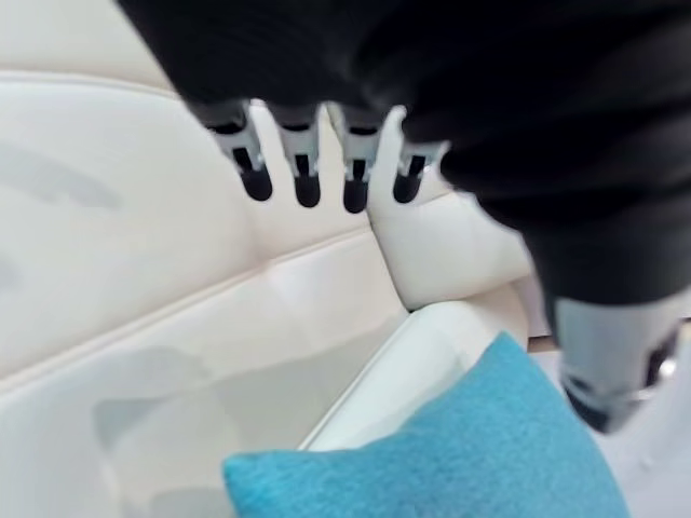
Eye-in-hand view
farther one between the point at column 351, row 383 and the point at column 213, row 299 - the point at column 351, row 383
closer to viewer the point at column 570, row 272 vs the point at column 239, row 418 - the point at column 570, row 272
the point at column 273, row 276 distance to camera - 35.7 cm
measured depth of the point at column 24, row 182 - 20.1 cm
